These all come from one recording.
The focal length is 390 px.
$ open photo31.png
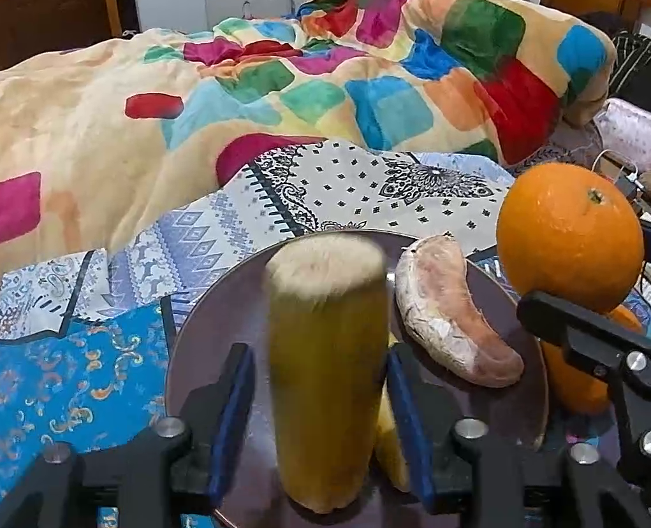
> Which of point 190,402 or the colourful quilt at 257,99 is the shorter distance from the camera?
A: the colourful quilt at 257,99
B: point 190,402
B
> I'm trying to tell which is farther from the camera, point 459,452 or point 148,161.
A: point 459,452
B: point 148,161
B
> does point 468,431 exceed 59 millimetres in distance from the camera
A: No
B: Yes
B
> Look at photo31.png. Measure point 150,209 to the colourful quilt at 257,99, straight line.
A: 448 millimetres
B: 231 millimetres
B
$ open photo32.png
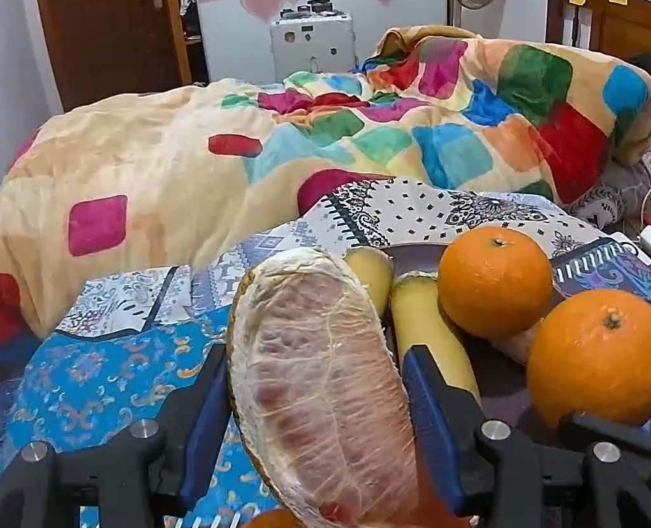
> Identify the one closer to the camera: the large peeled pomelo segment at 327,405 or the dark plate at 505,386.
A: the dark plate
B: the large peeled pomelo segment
B
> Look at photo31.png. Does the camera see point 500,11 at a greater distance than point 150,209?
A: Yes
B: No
A
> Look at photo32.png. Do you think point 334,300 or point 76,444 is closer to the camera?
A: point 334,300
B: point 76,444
A
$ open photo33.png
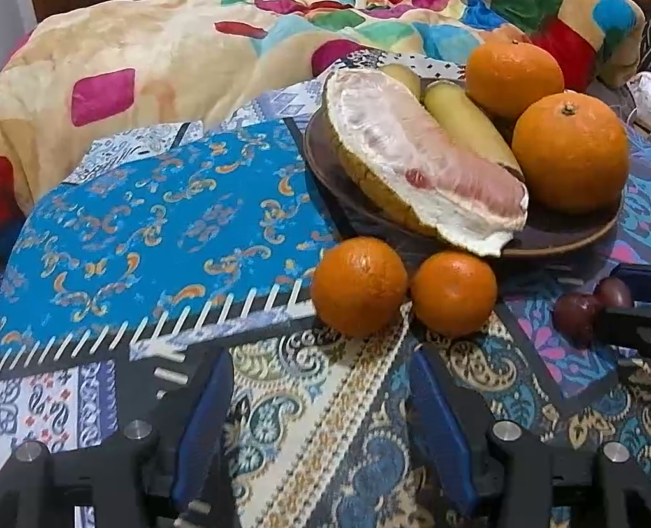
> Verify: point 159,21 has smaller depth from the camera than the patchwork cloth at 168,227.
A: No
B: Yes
A
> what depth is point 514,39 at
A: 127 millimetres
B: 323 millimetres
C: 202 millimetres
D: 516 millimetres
D
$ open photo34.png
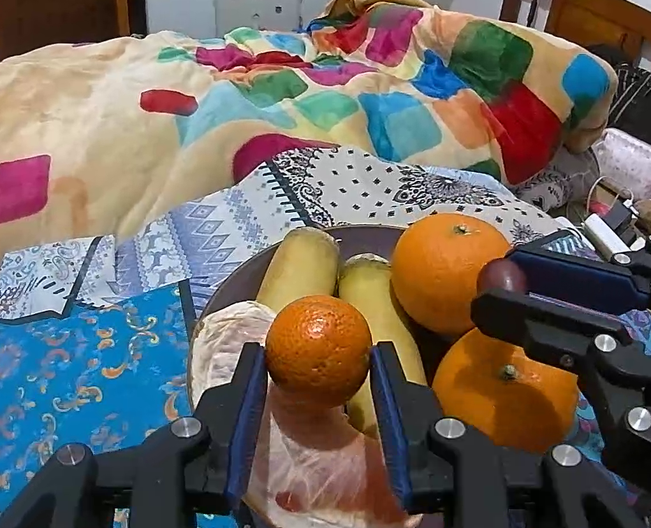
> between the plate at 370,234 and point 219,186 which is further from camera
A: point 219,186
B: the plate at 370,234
A
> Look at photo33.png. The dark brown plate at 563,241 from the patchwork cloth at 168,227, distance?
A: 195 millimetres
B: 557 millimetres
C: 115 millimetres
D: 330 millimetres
A
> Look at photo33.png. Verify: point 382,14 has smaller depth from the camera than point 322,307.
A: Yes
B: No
B
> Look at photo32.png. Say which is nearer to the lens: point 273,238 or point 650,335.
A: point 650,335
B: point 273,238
A
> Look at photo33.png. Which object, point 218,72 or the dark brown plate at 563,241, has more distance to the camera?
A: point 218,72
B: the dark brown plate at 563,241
A
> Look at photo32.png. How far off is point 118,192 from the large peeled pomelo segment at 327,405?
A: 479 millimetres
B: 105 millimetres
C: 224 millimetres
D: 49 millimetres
A
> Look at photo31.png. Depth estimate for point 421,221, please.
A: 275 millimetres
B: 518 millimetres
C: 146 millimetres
A
